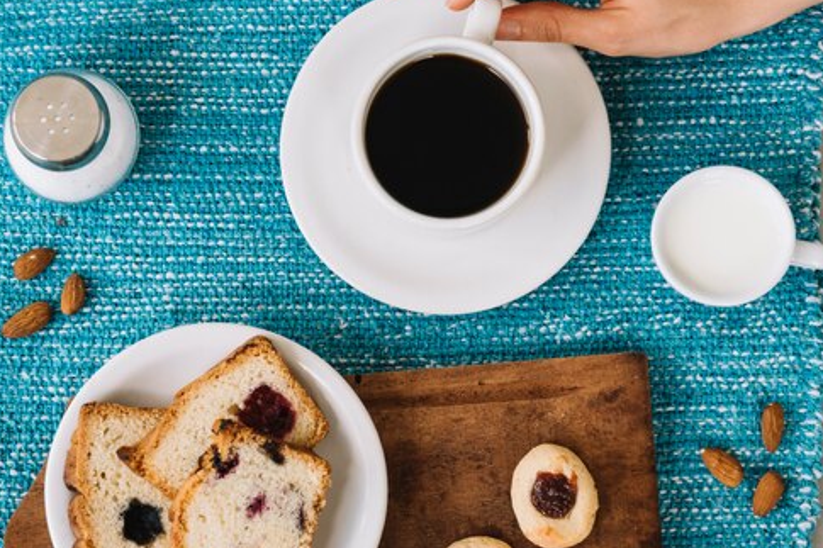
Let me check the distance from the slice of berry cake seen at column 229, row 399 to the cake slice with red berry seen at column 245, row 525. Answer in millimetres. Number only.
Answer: 56
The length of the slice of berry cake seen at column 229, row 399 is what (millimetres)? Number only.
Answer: 82
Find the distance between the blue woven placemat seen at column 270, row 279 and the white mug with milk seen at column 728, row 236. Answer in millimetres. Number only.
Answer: 214
